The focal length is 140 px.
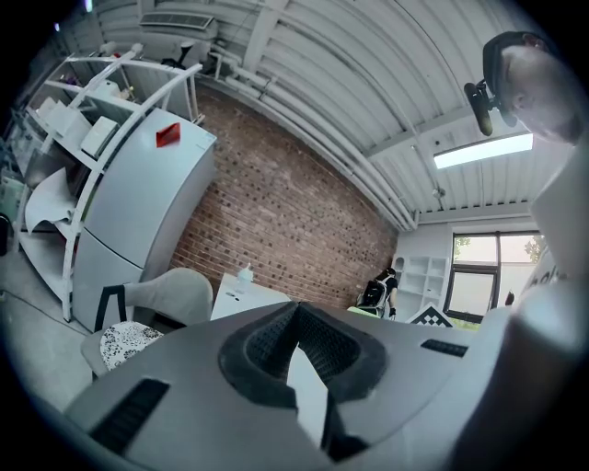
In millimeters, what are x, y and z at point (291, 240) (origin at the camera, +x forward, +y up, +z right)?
(1566, -60, -67)

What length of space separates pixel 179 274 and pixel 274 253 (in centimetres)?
96.7

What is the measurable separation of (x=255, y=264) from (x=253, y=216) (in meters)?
0.491

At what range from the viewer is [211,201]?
118.7 cm

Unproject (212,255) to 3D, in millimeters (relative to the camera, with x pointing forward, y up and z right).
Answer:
(1186, -189, -800)

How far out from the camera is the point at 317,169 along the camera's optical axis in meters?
1.761

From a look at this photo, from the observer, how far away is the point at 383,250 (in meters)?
2.451

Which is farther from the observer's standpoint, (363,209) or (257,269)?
(363,209)

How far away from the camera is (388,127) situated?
1308 millimetres

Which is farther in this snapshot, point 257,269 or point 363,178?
point 363,178

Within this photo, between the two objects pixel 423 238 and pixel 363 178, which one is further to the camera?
pixel 423 238

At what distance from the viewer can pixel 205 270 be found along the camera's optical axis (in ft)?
3.775

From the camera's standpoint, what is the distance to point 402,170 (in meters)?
1.778

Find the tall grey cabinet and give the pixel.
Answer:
(130, 222)

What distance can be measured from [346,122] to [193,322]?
2.466m

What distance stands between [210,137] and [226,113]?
3.479 ft

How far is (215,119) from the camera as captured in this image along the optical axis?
115.9cm

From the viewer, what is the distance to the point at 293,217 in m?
1.586
